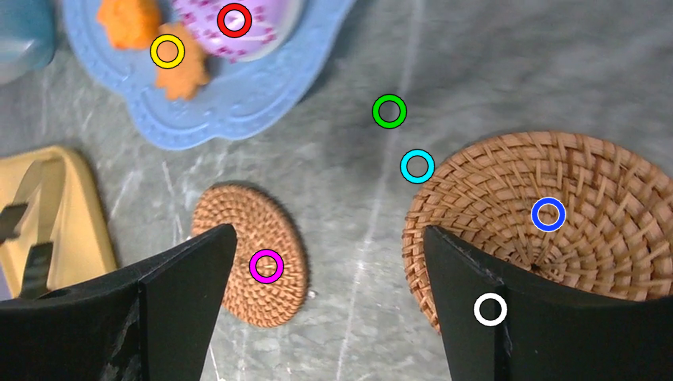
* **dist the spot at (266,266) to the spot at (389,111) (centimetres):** 12.1
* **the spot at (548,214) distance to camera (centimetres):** 12.9
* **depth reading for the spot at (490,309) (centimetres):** 7.9
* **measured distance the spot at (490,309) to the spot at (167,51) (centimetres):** 21.1
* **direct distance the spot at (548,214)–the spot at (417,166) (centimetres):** 5.5
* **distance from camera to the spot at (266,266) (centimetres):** 21.3
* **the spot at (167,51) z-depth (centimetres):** 19.8
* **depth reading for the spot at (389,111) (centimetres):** 15.7
